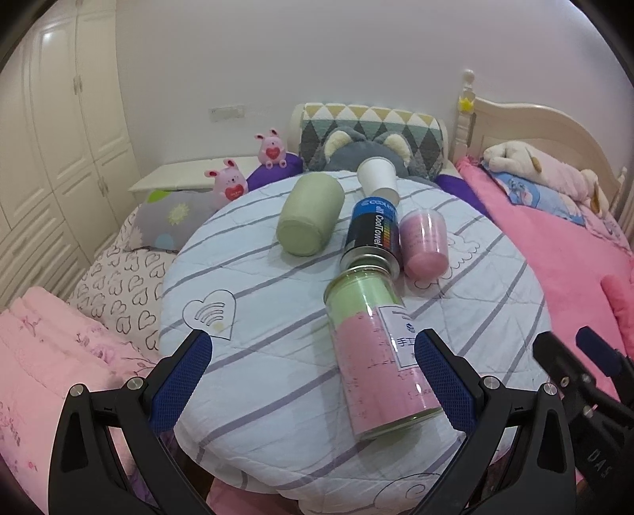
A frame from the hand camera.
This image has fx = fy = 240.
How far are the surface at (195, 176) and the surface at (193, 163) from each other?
29.9 cm

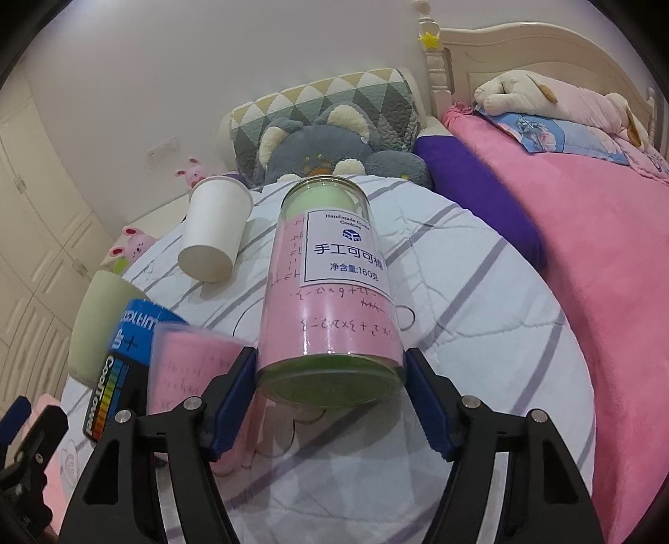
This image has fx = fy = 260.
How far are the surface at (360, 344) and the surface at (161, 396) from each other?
9.7 cm

